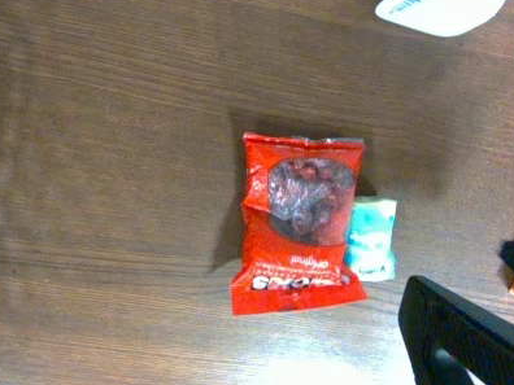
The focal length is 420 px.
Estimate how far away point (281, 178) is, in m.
0.372
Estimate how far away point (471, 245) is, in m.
0.421
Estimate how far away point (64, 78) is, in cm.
37.7
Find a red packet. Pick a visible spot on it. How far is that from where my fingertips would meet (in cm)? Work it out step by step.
Where the fingertips would meet: at (194, 303), depth: about 9.5 cm
Red packet: at (295, 276), depth: about 36.4 cm
Ahead = object depth - fingertip depth = 36.4 - 9.5 = 26.9 cm
Right of the fingertips: about 8.4 cm
Down from the fingertips: about 7.2 cm
Total distance = sqrt(ahead^2 + right^2 + down^2) = sqrt(26.9^2 + 8.4^2 + 7.2^2) = 29.1 cm
